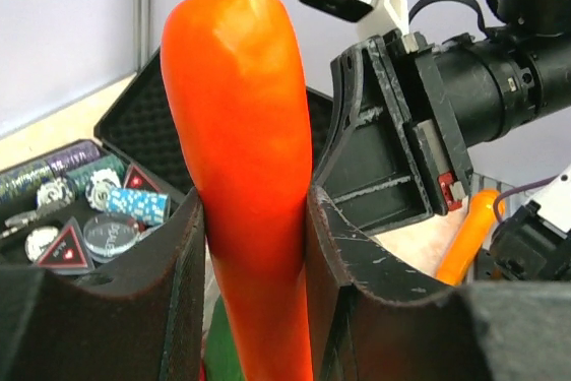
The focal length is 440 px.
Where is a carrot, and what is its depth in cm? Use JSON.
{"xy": [230, 55], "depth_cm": 11.1}
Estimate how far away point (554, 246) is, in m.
0.443
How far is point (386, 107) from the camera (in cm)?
22.9
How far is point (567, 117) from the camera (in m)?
0.700
